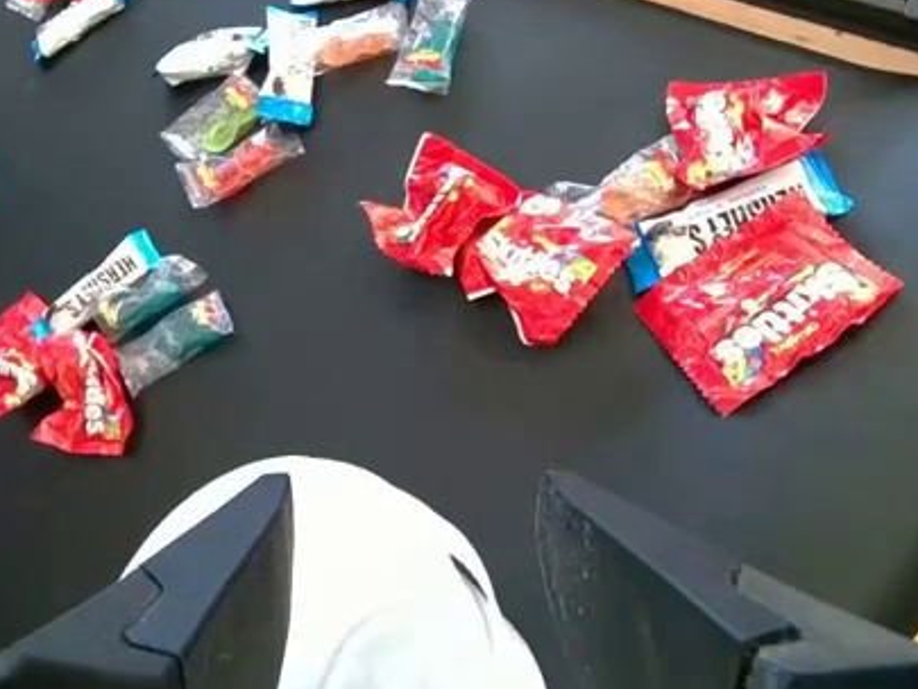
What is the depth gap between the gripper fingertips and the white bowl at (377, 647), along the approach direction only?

167 mm

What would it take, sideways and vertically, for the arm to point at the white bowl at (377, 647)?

left 2 mm / down 172 mm

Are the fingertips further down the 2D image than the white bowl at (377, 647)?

no

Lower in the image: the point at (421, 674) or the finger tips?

the point at (421, 674)

